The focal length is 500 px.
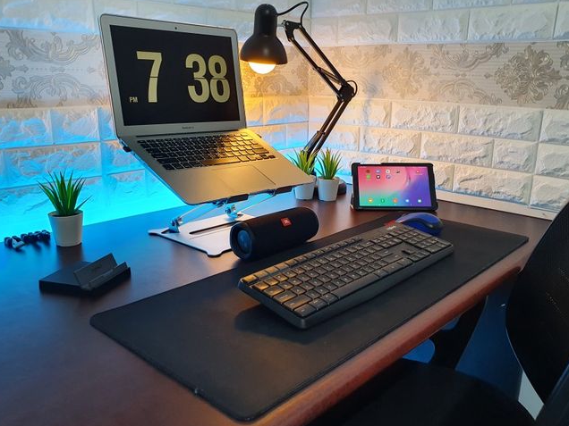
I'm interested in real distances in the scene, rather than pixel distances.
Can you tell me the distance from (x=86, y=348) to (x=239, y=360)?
0.21 m

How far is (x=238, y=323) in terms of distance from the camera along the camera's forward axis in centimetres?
71

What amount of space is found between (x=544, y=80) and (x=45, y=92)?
124 centimetres

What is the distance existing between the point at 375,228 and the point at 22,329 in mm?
748

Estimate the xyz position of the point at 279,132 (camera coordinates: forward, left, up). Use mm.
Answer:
(1760, 17, 282)

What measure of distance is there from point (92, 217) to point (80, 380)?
840 mm

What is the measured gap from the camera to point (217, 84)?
131 centimetres

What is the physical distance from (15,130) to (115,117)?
0.26 m

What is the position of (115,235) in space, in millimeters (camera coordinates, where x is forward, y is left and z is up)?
(1144, 381, -51)

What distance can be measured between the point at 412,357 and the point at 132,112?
105cm

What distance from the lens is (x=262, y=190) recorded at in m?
1.18

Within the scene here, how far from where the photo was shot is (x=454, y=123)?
1.46 m

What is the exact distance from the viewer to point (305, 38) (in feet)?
5.23

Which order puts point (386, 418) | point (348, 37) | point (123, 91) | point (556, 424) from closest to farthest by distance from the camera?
point (556, 424) → point (386, 418) → point (123, 91) → point (348, 37)

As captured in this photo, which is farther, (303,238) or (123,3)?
(123,3)

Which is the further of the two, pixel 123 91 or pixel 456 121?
pixel 456 121

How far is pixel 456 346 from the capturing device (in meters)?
1.14

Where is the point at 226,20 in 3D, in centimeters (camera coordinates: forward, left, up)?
(150, 17, 57)

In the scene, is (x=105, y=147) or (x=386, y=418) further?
(x=105, y=147)

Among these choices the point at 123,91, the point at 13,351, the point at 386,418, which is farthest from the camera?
the point at 123,91

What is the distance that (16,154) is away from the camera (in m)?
1.19

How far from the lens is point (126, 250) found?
104cm

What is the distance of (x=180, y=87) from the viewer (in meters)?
1.23
